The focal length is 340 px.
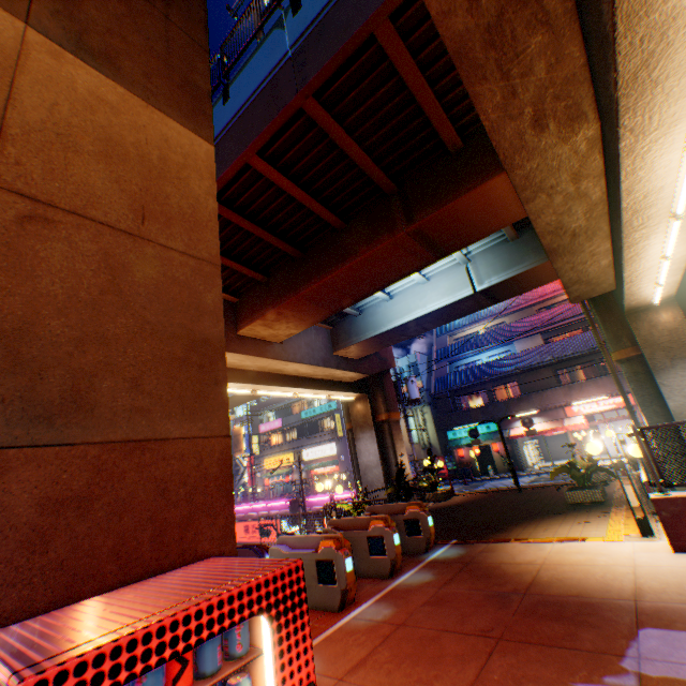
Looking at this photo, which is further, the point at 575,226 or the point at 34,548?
the point at 575,226

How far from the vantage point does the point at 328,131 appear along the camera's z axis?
23.9 ft

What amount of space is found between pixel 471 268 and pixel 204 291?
12.1 meters

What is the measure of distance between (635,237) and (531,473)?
2150 cm

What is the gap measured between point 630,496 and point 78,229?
10.4m

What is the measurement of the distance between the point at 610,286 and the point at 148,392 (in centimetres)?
1490

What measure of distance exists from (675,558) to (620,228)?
6357 mm

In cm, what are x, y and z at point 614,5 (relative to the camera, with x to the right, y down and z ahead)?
(267, -331, 337)

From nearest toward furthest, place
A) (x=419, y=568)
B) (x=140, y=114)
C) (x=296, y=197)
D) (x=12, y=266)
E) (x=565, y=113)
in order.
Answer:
(x=12, y=266)
(x=140, y=114)
(x=565, y=113)
(x=419, y=568)
(x=296, y=197)

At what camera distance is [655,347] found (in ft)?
41.6

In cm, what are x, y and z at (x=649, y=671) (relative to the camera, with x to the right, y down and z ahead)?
(310, 332, 347)

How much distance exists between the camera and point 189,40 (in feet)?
12.9

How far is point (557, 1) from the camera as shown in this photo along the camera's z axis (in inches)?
167

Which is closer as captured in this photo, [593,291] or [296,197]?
[296,197]

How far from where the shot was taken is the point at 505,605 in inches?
212

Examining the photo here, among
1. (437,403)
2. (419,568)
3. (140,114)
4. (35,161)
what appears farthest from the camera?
(437,403)

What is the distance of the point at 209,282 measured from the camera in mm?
2988

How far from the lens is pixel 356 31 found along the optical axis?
5.75 m

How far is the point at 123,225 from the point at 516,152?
6104 millimetres

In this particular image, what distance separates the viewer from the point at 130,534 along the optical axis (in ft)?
6.40

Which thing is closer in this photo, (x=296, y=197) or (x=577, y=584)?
(x=577, y=584)

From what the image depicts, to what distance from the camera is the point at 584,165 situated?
20.6ft

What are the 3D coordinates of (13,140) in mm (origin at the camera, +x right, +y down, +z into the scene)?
(-2091, -1282, 2176)
